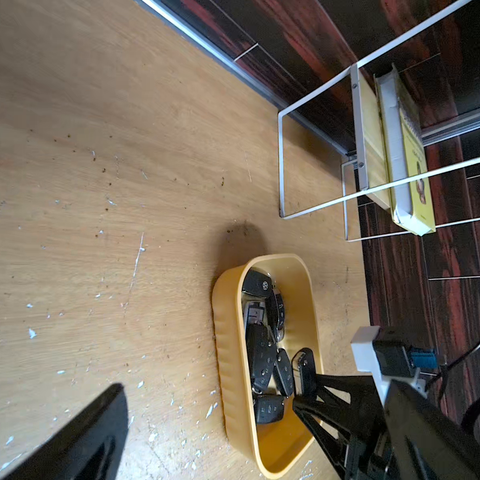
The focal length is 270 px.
Before grasping the shallow yellow plastic storage box near [274, 444], should you move the gripper right? Yes or no?
Yes
what's the forward distance to the shallow yellow plastic storage box near [274, 444] from the fingertips along the gripper's axis
Reply in plain English.
0.147 metres from the fingertips.
What vertical correction in the tool frame aligns the tool tip with the shallow yellow plastic storage box near [274, 444]? Reply in plain English.
Around 0.303 metres down, I think.
So how far away from us is the black car key near [282, 372] in this picture? Reply in plain English.
About 0.416 metres.
I need to center on the black car key near [282, 372]. Shift left or right? Reply in plain English.
Right, no doubt.
